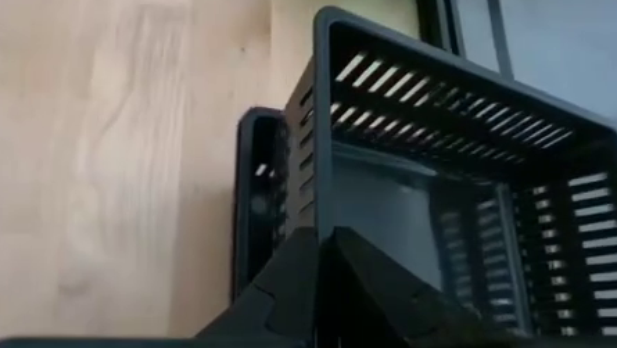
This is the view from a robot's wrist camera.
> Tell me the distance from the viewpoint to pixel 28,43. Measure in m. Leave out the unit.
0.196
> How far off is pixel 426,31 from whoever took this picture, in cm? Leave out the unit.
30.6
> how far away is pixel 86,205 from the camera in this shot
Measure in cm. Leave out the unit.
18.7
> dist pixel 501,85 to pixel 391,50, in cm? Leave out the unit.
4.9
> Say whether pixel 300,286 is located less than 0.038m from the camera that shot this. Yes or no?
No
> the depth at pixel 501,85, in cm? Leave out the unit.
16.5
